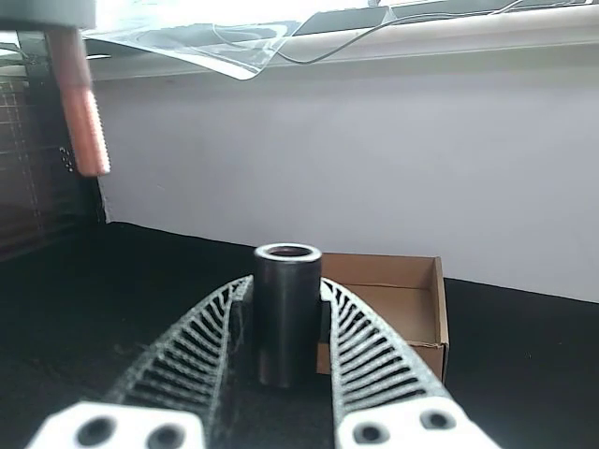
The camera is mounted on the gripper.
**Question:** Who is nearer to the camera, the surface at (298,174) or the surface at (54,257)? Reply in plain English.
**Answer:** The surface at (298,174) and the surface at (54,257) differ in depth, and the closer of them is the surface at (298,174).

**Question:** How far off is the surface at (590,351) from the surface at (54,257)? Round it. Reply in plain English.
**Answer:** The segment joining the surface at (54,257) and the surface at (590,351) has a length of 29 inches.

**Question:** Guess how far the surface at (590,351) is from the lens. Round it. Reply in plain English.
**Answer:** Seen from the camera, the surface at (590,351) lies at a depth of 14 inches.

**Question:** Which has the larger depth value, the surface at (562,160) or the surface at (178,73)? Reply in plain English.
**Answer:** Between the surface at (562,160) and the surface at (178,73), the more distant from the lens is the surface at (178,73).

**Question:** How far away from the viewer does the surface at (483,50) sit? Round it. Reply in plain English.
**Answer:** Seen from the camera, the surface at (483,50) lies at a depth of 16 inches.

